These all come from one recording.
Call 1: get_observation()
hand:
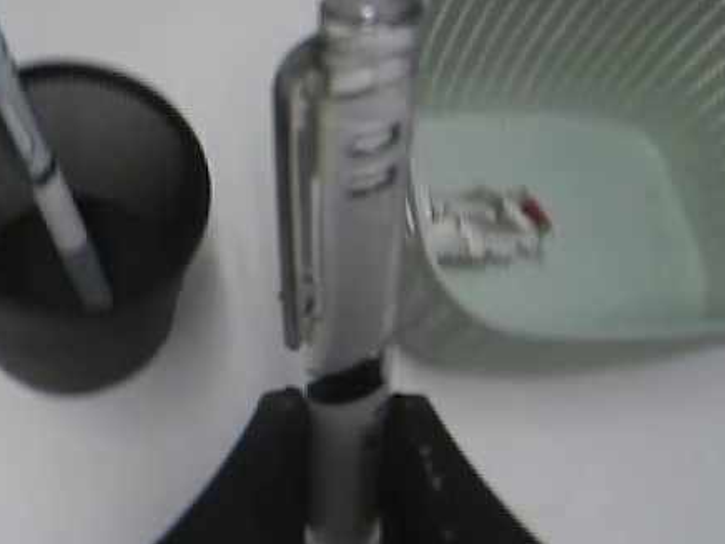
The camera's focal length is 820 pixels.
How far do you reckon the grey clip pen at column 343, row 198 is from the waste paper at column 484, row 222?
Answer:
29.6 centimeters.
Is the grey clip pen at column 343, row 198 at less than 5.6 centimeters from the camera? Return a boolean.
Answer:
False
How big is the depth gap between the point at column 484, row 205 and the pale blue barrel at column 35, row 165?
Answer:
14.1 centimeters.
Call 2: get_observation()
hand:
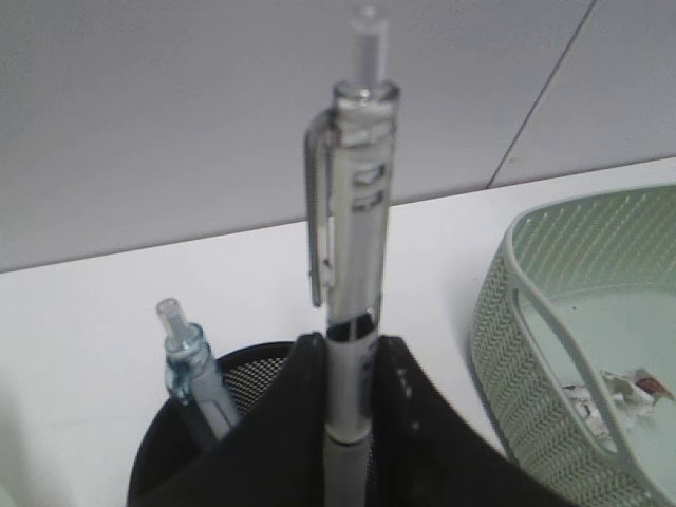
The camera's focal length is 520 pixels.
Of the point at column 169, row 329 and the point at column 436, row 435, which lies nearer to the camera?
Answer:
The point at column 436, row 435.
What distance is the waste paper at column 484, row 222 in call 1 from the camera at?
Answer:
38.1 centimeters.
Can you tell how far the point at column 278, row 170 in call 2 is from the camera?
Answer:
29.8 centimeters.
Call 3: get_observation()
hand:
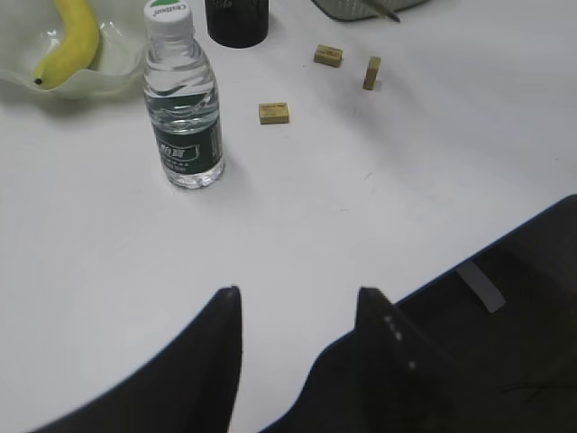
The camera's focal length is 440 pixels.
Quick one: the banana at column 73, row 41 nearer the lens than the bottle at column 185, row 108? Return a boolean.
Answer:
False
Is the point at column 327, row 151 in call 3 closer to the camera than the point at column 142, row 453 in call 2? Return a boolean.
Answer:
False
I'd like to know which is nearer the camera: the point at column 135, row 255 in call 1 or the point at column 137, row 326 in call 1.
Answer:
The point at column 137, row 326 in call 1.
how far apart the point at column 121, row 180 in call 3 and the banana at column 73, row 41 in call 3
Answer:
17.6 centimeters.
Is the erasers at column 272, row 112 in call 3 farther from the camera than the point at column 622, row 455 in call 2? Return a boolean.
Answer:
True
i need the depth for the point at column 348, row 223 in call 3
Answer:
41.7 centimeters.
